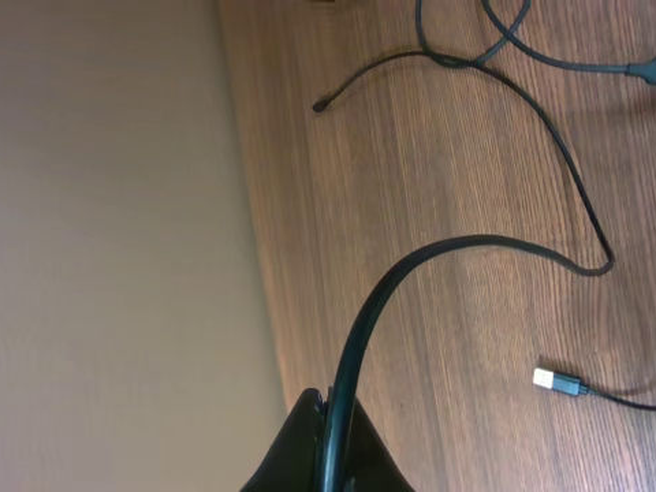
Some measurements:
Q: Is pixel (335, 450) or is pixel (60, 75) the farther one from the camera?
A: Pixel (60, 75)
Q: How far does pixel (451, 327) lie from the point of view of this shot? Roughly is fine. Say it as you would aloud.
A: Three hundred seventy millimetres
Q: Pixel (219, 340) — depth? Roughly is fine. Say it as you would aloud.
A: Five hundred twenty-nine millimetres
